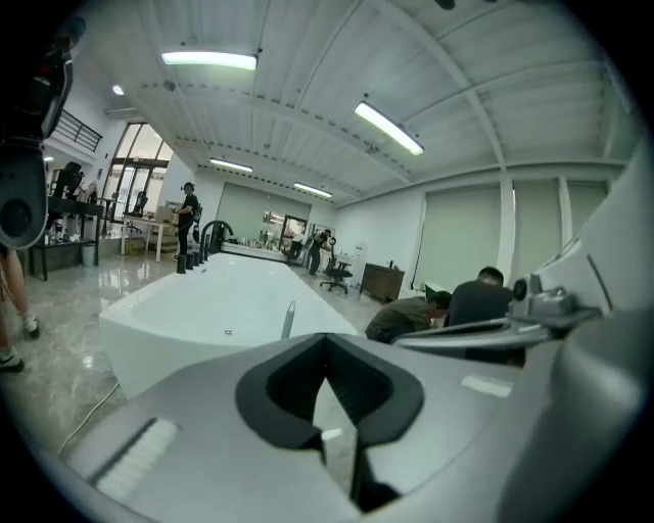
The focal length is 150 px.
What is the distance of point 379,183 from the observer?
3.597m

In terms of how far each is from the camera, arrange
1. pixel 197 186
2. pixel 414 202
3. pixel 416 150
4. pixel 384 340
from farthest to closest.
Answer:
pixel 197 186, pixel 414 202, pixel 416 150, pixel 384 340

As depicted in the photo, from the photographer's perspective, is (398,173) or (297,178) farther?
(297,178)

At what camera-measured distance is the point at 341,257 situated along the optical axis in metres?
4.283

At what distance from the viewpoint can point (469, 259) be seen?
2015 millimetres

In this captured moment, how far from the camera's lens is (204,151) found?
2.934 m

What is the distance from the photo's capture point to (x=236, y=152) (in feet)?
10.078

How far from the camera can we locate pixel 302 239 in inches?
205.52

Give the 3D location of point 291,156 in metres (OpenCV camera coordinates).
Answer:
(-0.812, -2.492, 3.182)

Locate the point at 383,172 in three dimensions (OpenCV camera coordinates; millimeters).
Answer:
(1289, -2026, 3058)

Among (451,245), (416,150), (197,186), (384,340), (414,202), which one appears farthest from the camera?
(197,186)

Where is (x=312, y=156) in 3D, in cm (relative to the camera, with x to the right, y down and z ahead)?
(-31.5, -237.5, 306.7)

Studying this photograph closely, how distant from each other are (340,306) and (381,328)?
1356mm

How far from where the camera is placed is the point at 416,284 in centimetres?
287.1

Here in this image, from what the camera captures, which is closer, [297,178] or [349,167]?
[349,167]

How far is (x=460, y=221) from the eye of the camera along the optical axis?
85.82 inches

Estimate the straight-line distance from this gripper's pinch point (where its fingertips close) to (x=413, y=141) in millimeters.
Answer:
2499

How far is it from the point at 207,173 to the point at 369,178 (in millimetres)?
4952

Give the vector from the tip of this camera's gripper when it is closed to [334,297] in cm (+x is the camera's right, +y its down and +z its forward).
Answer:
(14.7, 60.5, 268.6)

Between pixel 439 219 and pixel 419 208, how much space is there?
50.7cm

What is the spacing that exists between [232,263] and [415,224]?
3.296 metres

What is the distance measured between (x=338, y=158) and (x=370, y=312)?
10.279ft

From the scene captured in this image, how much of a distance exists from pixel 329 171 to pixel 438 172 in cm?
247.5

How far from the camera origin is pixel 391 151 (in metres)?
2.304

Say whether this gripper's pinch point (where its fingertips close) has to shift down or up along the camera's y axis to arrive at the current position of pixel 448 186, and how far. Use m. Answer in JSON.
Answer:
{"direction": "up", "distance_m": 1.501}

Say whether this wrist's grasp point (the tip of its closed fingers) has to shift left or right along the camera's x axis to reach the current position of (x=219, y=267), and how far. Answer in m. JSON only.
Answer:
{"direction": "left", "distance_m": 0.722}
